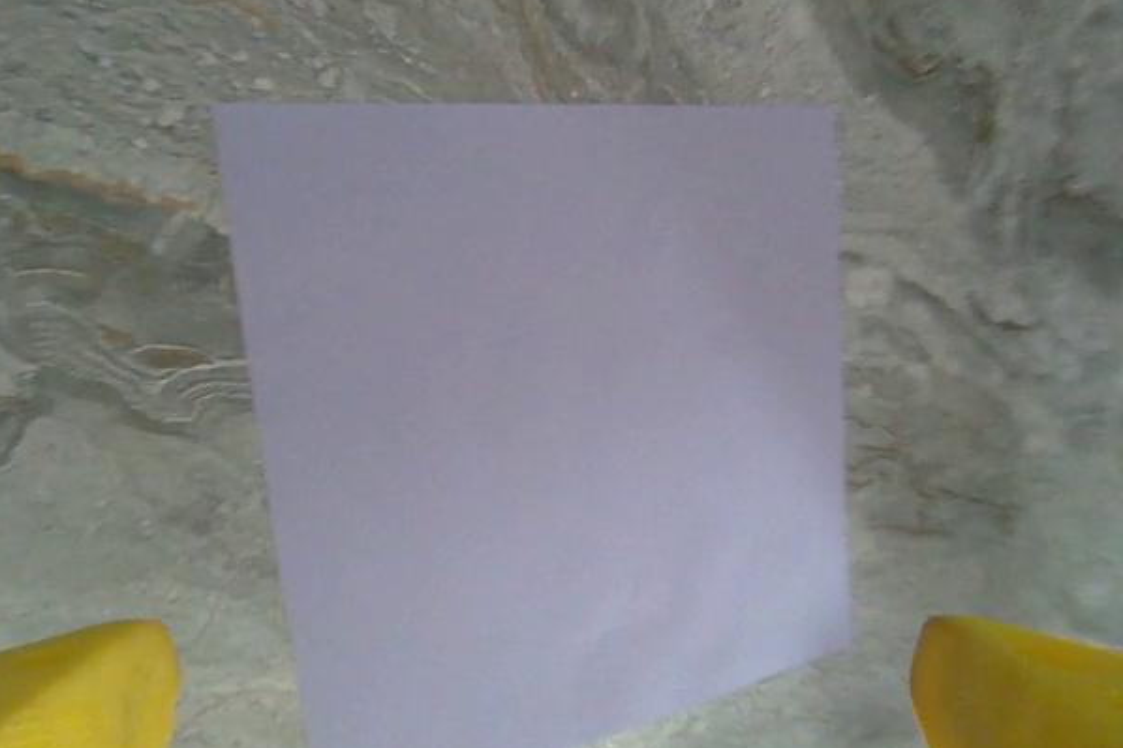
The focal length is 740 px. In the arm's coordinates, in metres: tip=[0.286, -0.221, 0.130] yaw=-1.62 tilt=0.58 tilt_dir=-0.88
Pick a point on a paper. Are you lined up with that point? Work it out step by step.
Paper: pixel (545, 331)
Spot straight below the gripper: (357, 491)
Gap right in the image ≈ 0.054 m
Gap up in the image ≈ 0.042 m
Image right, in the arm's axes = (cos(yaw), sin(yaw)) = (cos(-1.62), sin(-1.62)) = (-0.049, -0.999)
Image up, in the arm's axes = (-sin(yaw), cos(yaw)) = (0.999, -0.049)
Move = gap right × image right + gap up × image up = 0.054 × (-0.049, -0.999) + 0.042 × (0.999, -0.049) = (0.039, -0.056) m
Goal = tip + move = (0.286, -0.221) + (0.039, -0.056) = (0.325, -0.277) m
Distance to move = √(0.039² + (-0.056)²) = 0.068 m
Lined up (within 0.02 m)? 0.068 ≥ 0.02, so no
